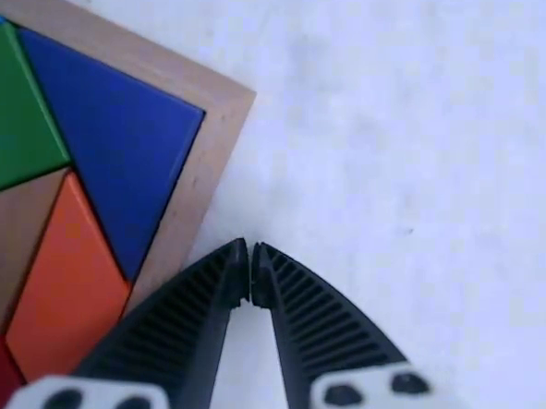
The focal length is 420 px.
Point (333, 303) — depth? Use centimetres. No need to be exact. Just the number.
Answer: 10
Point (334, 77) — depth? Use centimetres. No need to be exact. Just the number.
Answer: 12
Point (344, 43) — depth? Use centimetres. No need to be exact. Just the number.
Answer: 12
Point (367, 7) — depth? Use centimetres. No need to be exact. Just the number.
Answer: 12
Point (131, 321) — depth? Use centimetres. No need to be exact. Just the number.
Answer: 9
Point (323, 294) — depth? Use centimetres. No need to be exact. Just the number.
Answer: 10
